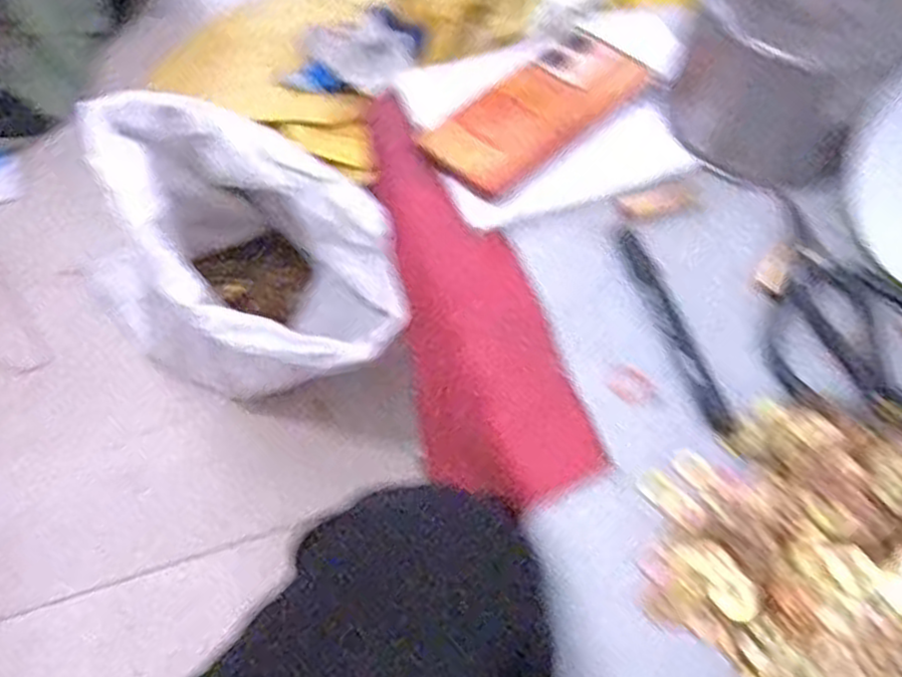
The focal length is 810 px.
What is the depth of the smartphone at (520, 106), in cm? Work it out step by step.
Edges: (449, 173), (625, 53)
Real size across the view ~ 14.5 cm
Size in pixels = sqrt((625 - 449)**2 + (173 - 53)**2) = 213 px
Depth = focal length * real size / size in pixels = 810 * 14.5 / 213 = 55.1 cm
